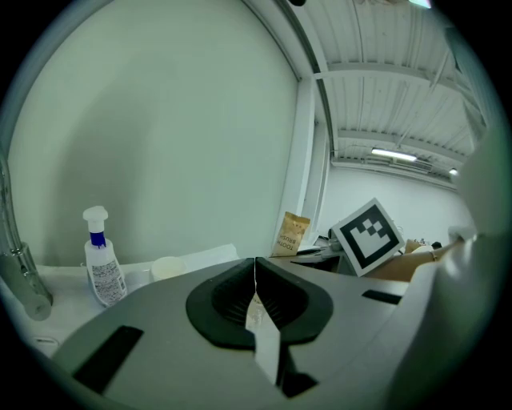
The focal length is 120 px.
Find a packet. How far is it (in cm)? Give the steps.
Location: (292, 233)
Opposite edges: (278, 233), (301, 240)
Apparent span = √((301 - 278)² + (240 - 233)²) = 24 px
Real span ≈ 3.9 cm
Distance = focal length · real span / apparent span = 120 · 3.9 / 24 = 19.5 cm
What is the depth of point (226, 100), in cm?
42.4
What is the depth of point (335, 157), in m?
2.825
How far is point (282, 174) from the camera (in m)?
0.978
